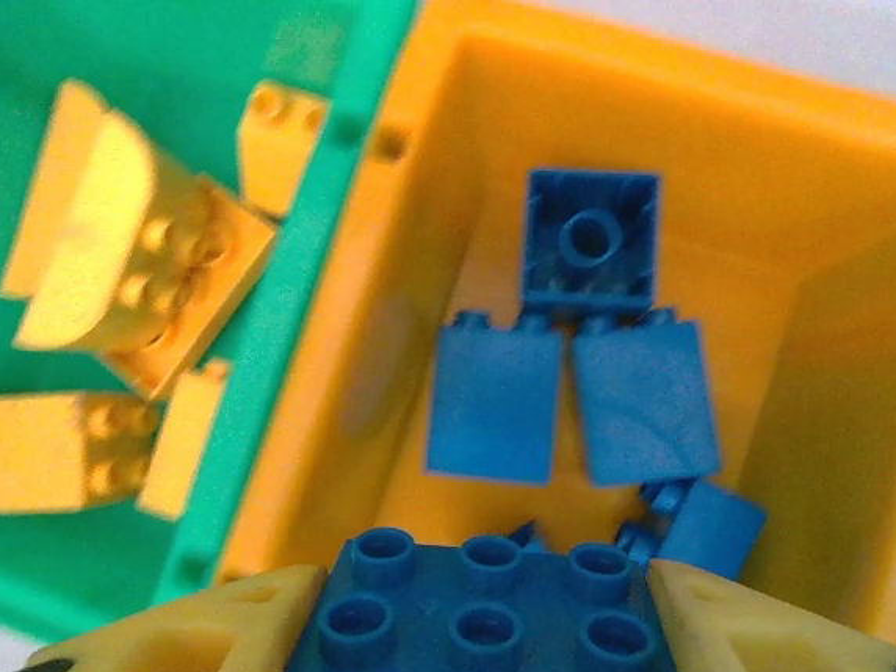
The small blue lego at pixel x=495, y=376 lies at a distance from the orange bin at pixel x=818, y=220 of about 8.4 cm.
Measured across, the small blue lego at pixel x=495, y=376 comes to 3.1 cm.
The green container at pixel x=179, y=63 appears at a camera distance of 18.0 cm.
